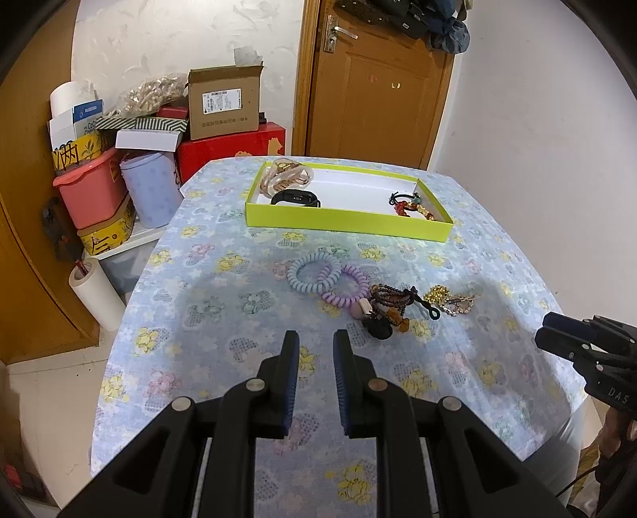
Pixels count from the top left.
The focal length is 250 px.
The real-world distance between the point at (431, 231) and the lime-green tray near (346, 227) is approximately 11.8cm.
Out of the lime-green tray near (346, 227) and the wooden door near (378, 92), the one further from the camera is the wooden door.
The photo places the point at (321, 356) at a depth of 18.5cm.
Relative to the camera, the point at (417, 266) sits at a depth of 27.1cm.
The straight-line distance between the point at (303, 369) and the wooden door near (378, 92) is 121.6cm.
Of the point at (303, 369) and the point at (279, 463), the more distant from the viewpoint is the point at (303, 369).
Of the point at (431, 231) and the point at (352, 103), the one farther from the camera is the point at (352, 103).
